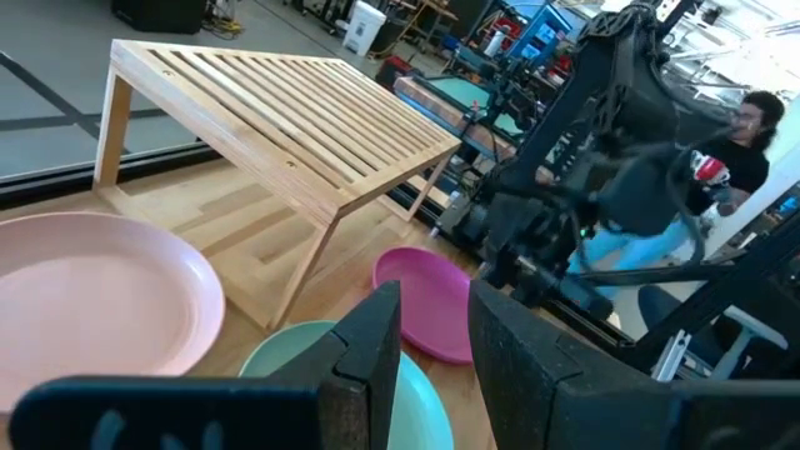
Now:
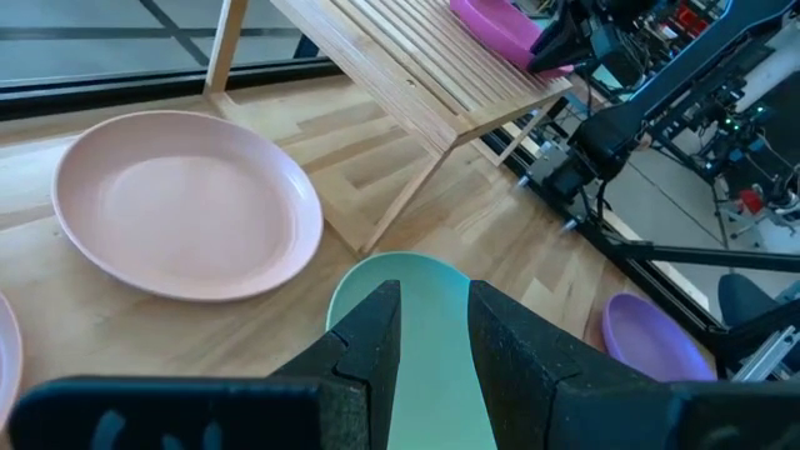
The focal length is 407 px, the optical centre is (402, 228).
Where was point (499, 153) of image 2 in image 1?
[408, 207]
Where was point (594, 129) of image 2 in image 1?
[493, 180]
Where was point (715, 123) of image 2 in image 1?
hidden
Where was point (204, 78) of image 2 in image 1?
[91, 174]
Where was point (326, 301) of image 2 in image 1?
hidden
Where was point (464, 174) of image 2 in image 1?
[375, 233]
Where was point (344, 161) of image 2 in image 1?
[250, 238]
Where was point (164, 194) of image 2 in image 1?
[44, 301]
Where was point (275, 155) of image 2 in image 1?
[171, 244]
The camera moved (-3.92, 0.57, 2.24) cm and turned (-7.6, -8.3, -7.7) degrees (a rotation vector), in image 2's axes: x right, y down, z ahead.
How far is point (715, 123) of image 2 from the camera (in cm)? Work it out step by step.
In image 1: hidden, so can't triangulate
Depth ≈ 161.9 cm
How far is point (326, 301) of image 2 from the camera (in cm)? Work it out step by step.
In image 1: hidden, so can't triangulate
Depth ≈ 35.1 cm
